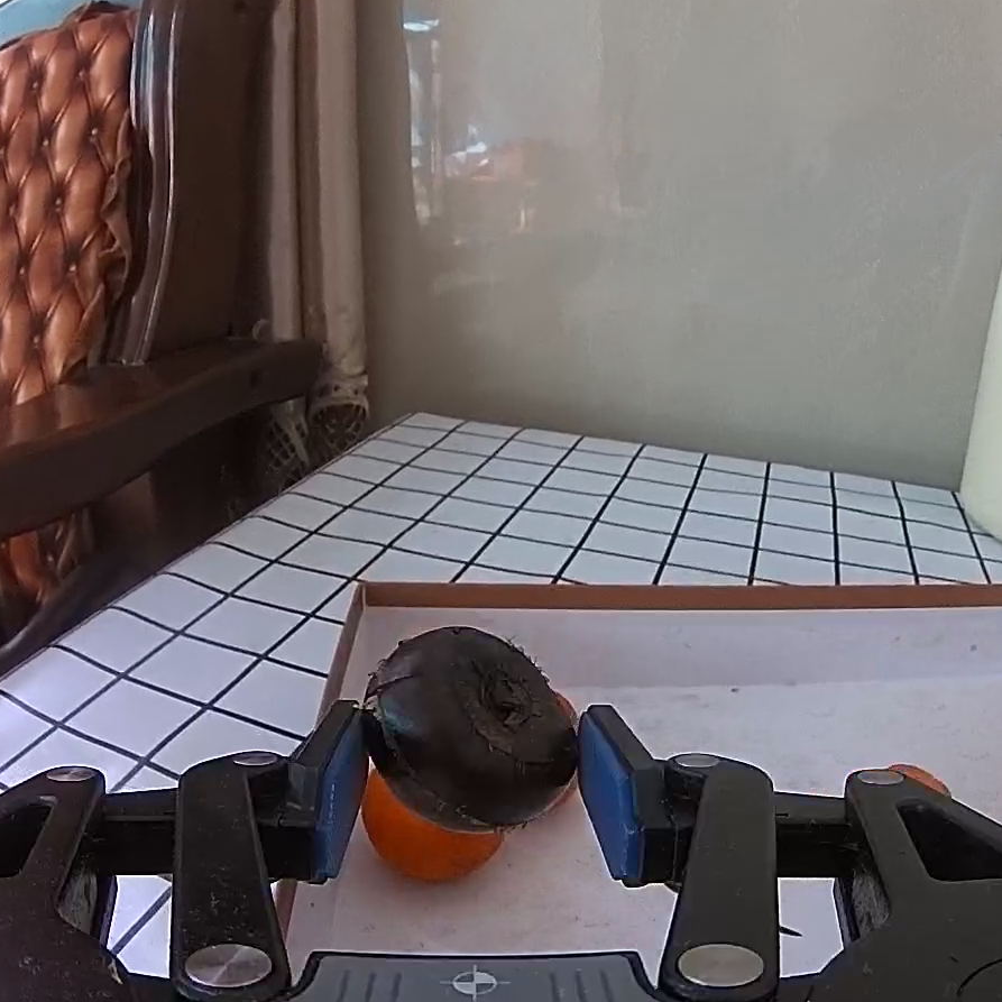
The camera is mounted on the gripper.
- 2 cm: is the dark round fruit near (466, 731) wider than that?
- Yes
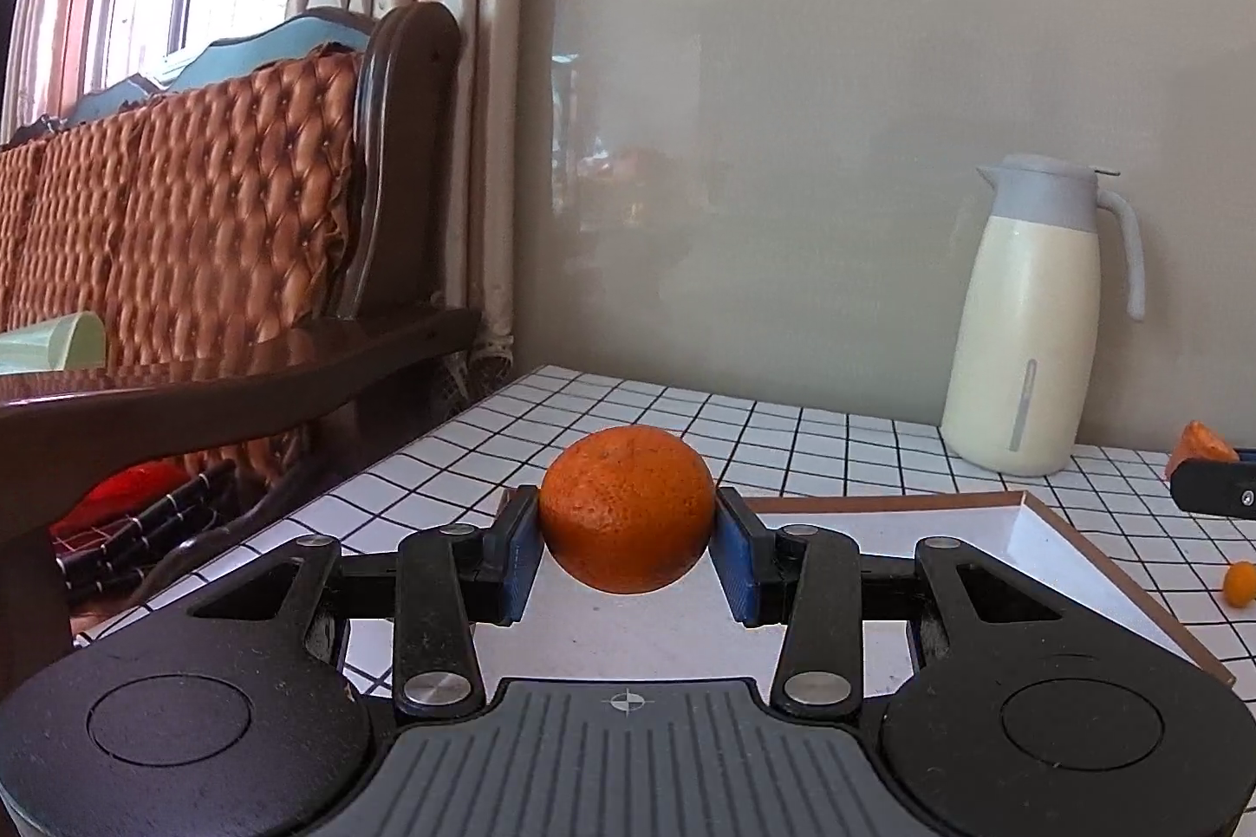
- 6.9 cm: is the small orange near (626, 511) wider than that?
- No
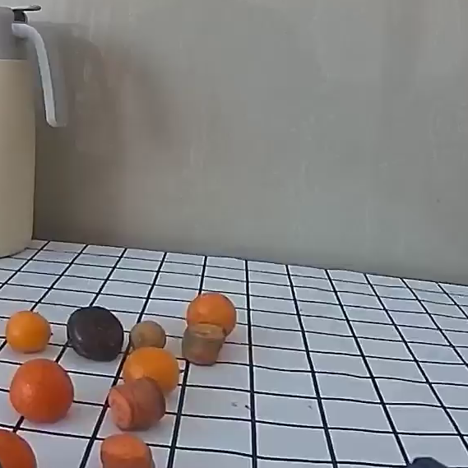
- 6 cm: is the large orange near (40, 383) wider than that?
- No
